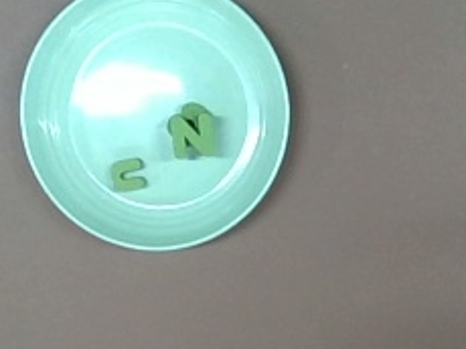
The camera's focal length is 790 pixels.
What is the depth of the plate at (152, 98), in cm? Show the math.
Actual size: about 19.8 cm
Opposite edges: (21, 113), (288, 113)
Size in pixels = 288 - 21 = 267 px
Depth = focal length * actual size / size in pixels = 790 * 19.8 / 267 = 58.6 cm
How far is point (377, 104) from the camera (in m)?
0.591
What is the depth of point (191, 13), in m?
0.578
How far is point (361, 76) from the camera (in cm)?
58.8
